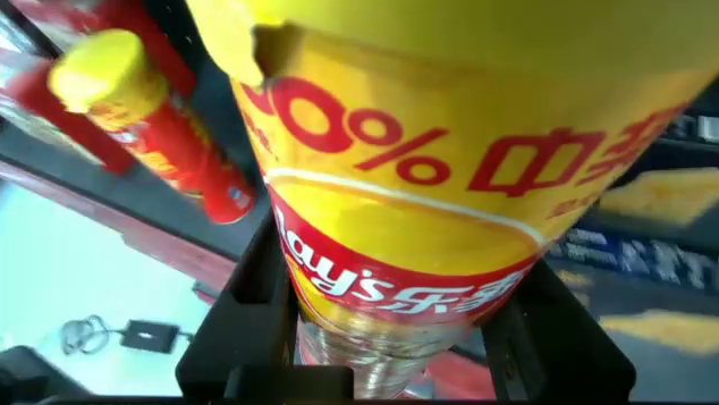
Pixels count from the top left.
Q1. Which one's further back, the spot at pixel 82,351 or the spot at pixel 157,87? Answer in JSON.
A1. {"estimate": "spot at pixel 82,351"}

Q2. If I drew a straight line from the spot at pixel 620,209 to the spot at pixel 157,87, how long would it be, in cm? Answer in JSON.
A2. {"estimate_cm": 40}

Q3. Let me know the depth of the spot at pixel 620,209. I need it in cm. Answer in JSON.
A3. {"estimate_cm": 33}

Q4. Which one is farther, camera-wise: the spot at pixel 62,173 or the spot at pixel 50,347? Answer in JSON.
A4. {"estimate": "spot at pixel 50,347"}

